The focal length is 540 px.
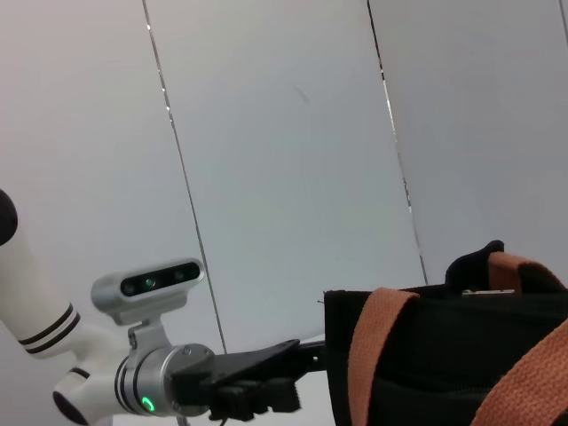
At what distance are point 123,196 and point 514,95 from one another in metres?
0.598

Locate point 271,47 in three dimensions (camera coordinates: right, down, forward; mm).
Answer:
(-32, -279, 903)

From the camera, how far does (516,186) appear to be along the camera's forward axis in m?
0.795

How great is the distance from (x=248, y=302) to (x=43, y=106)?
0.447 m

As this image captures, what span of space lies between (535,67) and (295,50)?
38.2cm

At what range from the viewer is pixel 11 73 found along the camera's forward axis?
806 mm

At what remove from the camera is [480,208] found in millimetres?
863

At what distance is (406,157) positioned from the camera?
0.956 meters

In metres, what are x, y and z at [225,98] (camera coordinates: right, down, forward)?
(-0.106, -0.192, 0.889)

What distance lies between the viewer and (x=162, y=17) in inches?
33.81

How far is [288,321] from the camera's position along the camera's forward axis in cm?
93.7

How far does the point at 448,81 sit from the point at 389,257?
12.76 inches

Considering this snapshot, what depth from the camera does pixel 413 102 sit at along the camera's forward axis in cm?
91.1

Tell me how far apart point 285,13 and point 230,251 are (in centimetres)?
41.0

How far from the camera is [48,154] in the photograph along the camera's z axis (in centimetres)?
82.3

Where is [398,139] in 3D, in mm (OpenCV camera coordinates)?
(193, -133, 962)

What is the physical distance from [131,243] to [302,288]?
0.297 metres

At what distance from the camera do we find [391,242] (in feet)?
3.208
